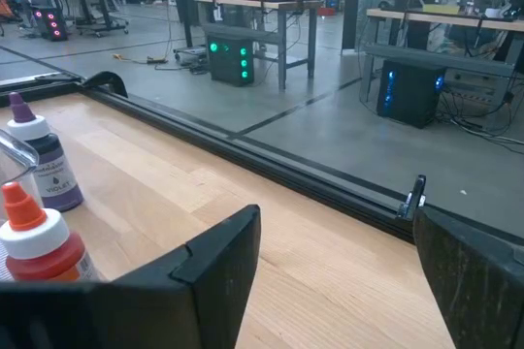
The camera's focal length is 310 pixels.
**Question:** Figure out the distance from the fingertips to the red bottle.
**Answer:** 6.6in.

